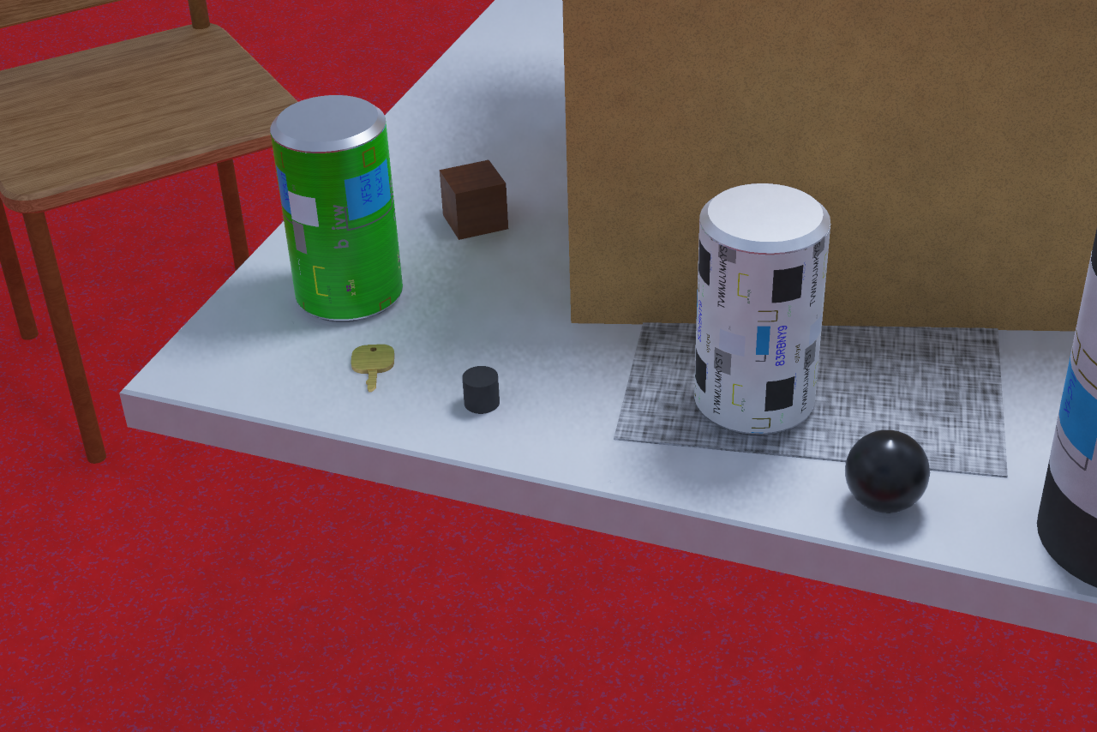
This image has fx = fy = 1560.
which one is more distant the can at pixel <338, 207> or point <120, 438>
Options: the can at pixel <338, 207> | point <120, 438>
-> point <120, 438>
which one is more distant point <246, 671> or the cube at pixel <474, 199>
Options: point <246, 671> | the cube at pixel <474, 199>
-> point <246, 671>
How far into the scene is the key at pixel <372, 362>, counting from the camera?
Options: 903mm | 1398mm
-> 903mm
